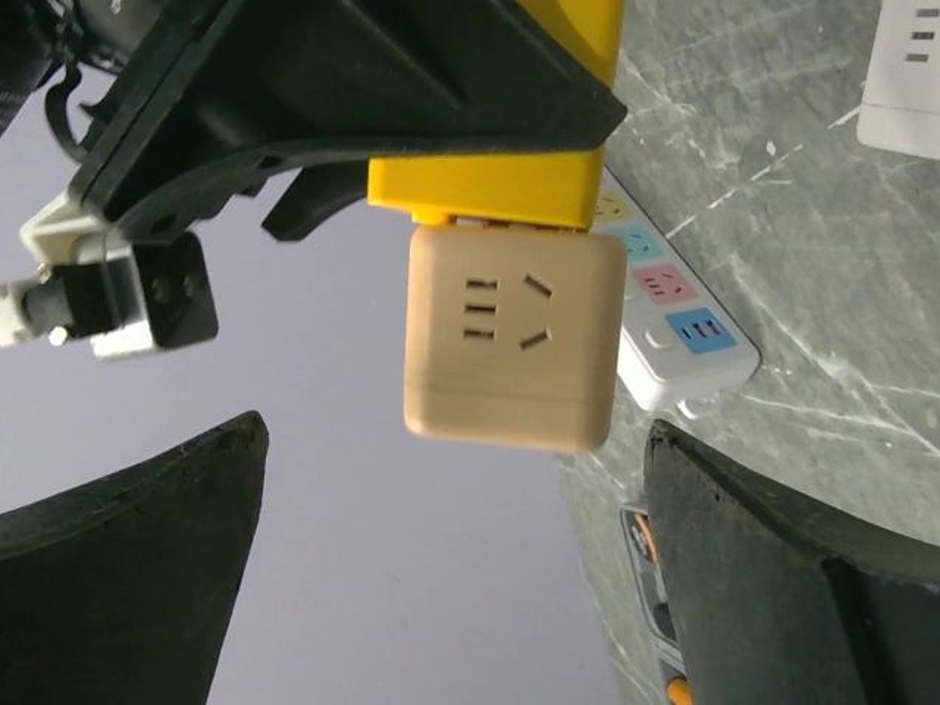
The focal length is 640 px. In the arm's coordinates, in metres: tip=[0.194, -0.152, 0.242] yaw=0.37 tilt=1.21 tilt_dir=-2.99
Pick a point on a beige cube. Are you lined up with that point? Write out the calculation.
Beige cube: pixel (514, 337)
Spot straight below the gripper: (603, 391)
Error right in the picture: about -0.018 m
Error up in the picture: about 0.008 m
Picture right, in the arm's axes = (cos(yaw), sin(yaw)) = (cos(0.37), sin(0.37)) = (0.932, 0.362)
Picture up, in the arm's axes = (-sin(yaw), cos(yaw)) = (-0.362, 0.932)
Move = error right * picture right + error up * picture up = -0.018 * (0.932, 0.362) + 0.008 * (-0.362, 0.932) = (-0.020, 0.001) m
Goal = tip + move = (0.194, -0.152) + (-0.020, 0.001) = (0.174, -0.151) m
Distance to move = sqrt((-0.020)^2 + 0.001^2) = 0.02002 m
Lined up (within 0.02 m)? 0.02002 >= 0.02, so no
